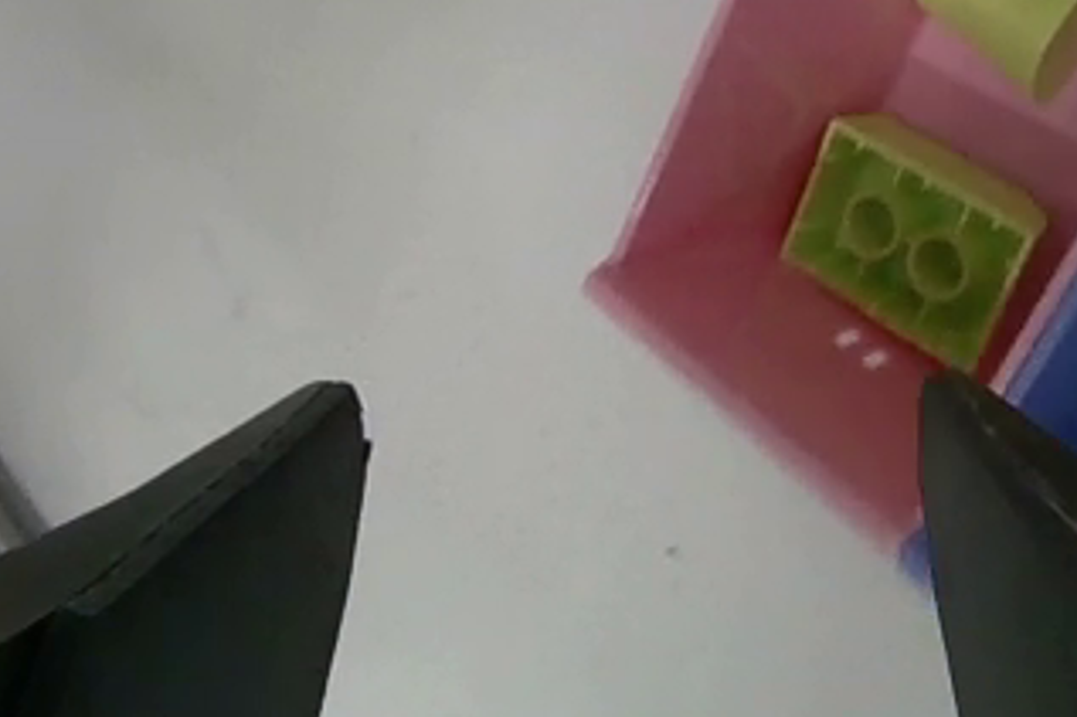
Is the lime green brick at pixel (908, 229) more or less of a hazard to an arm working on the right side of the view than to one on the left?
more
Which image half, right or left, should the arm drop a lid in so it is on the other side from the lime green brick at pixel (908, 229)?
left
